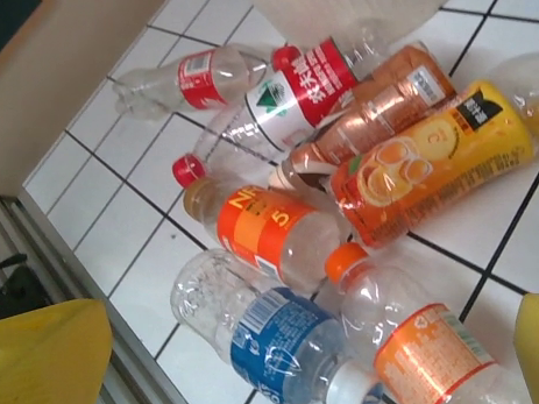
the orange-capped bottle @ (418,345) L/R of the fingertips: Right.
Up/down to aim the gripper at the orange-capped bottle @ (418,345) (camera frame): Down.
forward reach from the fingertips to the orange-capped bottle @ (418,345): 10.0 centimeters.
